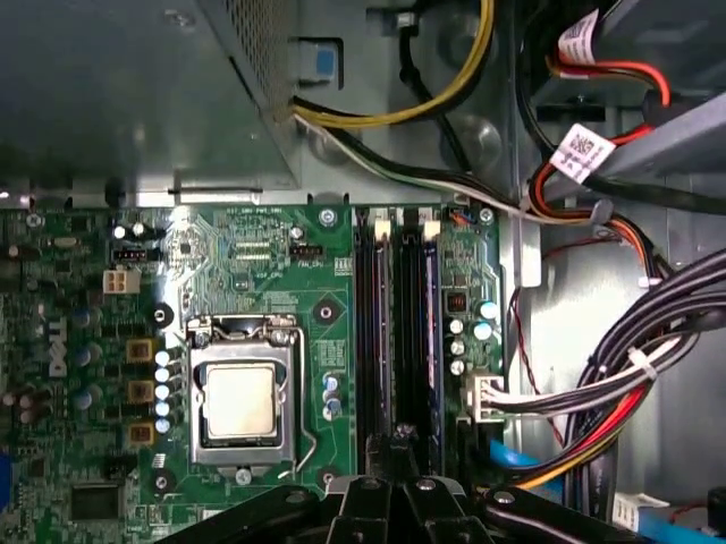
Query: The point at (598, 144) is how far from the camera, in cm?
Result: 12.9
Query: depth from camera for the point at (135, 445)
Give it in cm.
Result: 20.1
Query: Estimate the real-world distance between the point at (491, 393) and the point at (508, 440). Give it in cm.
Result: 5.0
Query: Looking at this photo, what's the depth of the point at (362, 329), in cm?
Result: 20.3
